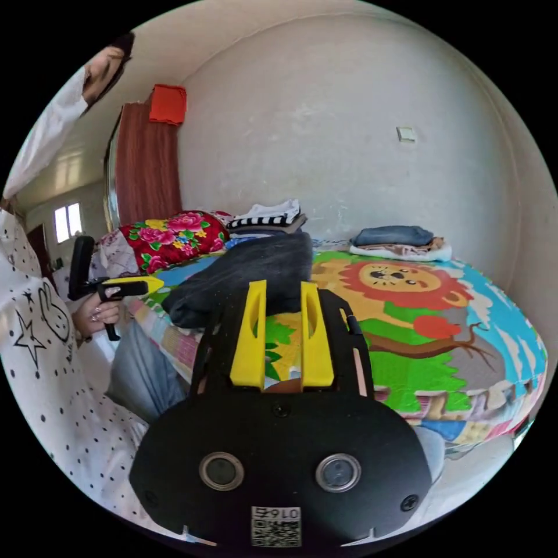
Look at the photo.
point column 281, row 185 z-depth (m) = 0.98
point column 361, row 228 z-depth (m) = 0.88
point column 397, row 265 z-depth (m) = 0.47
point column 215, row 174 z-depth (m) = 1.14
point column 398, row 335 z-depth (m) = 0.20
